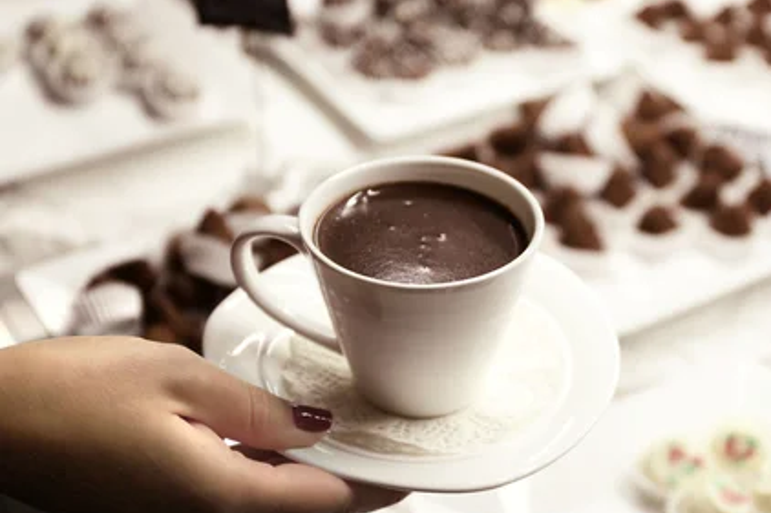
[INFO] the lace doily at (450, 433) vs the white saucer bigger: The white saucer.
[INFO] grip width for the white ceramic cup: 3.8 inches.
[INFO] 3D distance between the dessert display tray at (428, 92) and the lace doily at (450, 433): 22.3 inches.
